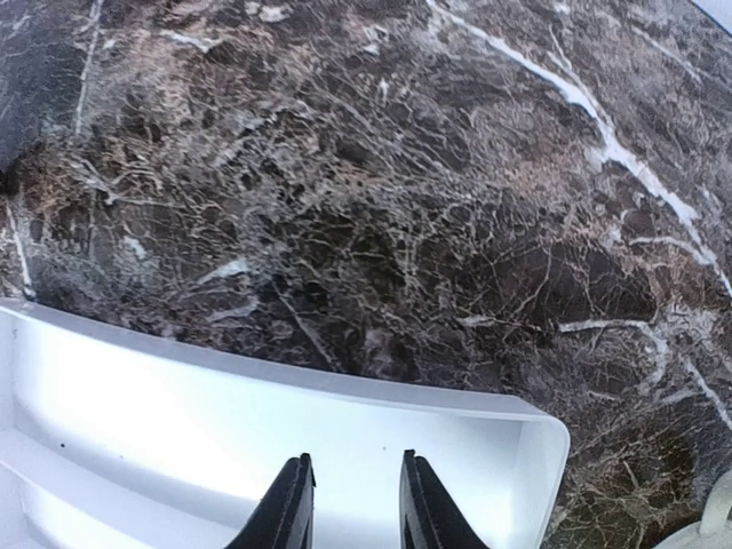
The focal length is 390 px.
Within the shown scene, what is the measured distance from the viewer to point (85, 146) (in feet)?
0.556

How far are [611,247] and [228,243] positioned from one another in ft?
0.509

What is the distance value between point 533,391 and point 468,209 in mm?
73

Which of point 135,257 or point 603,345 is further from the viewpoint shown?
point 135,257

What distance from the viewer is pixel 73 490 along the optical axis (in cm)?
14.9

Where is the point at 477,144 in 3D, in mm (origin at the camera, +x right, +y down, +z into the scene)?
(48, -52, 144)

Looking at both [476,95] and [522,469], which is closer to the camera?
[522,469]

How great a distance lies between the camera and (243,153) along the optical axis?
15.6cm

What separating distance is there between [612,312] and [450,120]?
101mm

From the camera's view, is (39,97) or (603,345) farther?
(39,97)

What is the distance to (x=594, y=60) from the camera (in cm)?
14.1

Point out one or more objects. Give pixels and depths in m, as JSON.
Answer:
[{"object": "white tray floor", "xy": [161, 423], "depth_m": 0.146}]

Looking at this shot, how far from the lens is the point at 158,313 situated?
15.4 cm

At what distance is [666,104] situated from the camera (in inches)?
5.31

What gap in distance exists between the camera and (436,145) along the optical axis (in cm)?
14.6

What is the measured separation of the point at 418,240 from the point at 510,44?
103mm

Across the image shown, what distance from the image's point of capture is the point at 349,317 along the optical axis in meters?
0.144

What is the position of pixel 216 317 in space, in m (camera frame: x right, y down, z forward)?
(-0.056, 0.017, 0.151)
